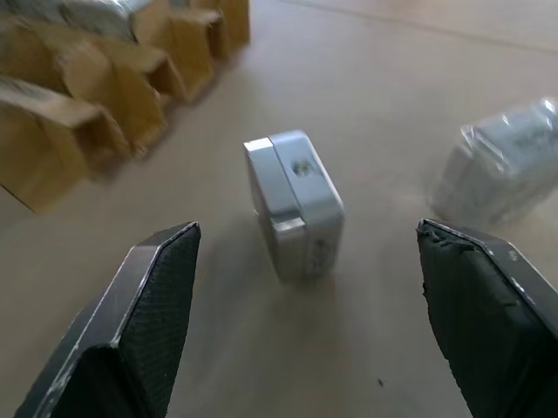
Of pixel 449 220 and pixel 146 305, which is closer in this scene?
pixel 146 305

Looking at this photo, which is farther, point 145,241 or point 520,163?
point 520,163

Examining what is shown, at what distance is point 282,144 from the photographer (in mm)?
124

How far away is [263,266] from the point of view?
13.1cm

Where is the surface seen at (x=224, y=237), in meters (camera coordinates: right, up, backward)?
(-0.020, -0.012, -0.137)

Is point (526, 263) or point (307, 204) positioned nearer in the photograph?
point (526, 263)

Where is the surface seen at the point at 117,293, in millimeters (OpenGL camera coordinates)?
(-29, -16, -63)

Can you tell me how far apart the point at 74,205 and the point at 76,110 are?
0.139 ft

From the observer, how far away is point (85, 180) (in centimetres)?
16.2

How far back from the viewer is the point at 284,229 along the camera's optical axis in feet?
0.342

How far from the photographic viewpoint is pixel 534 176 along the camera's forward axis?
11.8 centimetres

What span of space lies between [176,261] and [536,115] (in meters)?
0.135

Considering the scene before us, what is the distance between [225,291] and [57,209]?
0.090 m

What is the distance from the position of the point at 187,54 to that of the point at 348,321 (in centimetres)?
14.9

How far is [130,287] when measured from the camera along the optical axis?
6.3 cm

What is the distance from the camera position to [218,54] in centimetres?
18.6

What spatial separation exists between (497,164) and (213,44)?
0.147m

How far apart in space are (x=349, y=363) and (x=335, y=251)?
3.6cm

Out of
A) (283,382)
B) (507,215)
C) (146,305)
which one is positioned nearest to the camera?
(146,305)

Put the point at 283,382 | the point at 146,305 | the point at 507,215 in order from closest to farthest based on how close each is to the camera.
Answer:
the point at 146,305 → the point at 283,382 → the point at 507,215

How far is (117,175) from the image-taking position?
0.524 feet

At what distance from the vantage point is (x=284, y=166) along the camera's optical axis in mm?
118

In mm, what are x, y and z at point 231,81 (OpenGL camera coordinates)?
(-25, 74, -199)
